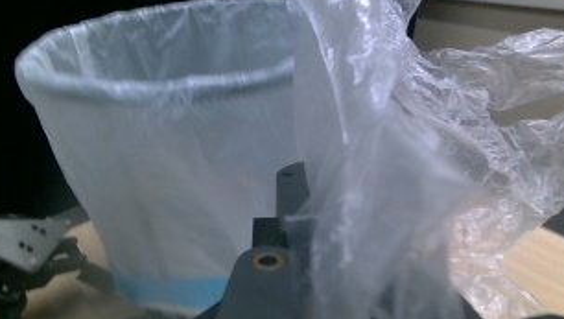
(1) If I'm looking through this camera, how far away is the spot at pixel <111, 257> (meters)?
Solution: It's 0.278 m away.
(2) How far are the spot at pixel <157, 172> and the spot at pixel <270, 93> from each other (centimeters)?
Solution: 7.4 cm or so.
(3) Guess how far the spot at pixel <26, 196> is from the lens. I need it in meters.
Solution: I'd say 1.135 m.
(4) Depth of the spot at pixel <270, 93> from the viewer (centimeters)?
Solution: Looks like 19.2 cm.
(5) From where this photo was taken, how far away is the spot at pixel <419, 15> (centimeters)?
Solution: Somewhere near 171.8 cm.
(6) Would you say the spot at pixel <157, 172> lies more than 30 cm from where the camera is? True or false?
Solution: False
